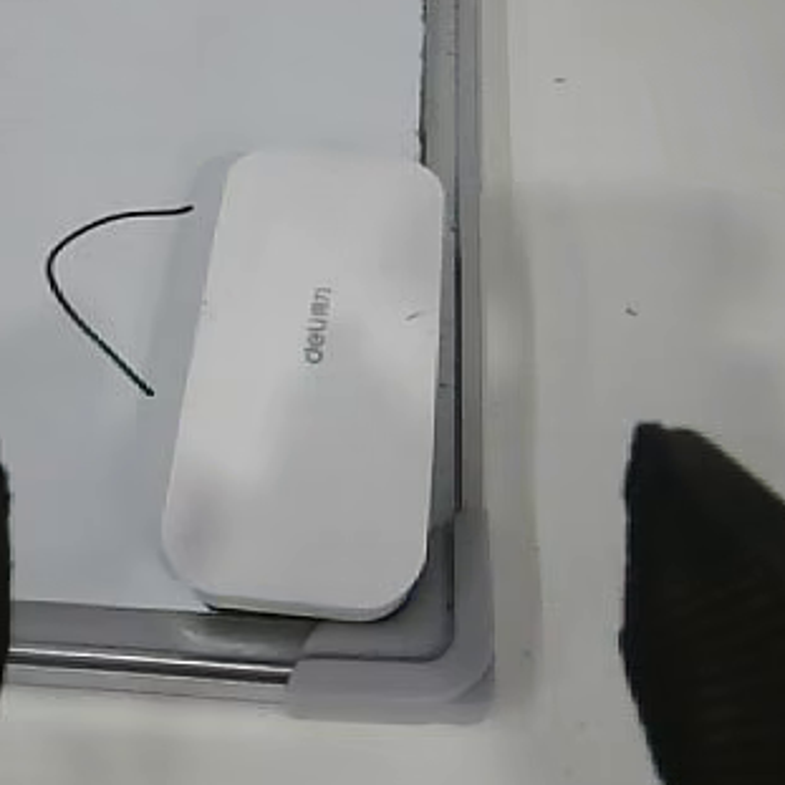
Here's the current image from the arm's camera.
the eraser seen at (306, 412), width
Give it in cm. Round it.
6
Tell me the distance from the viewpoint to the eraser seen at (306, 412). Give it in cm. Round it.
30
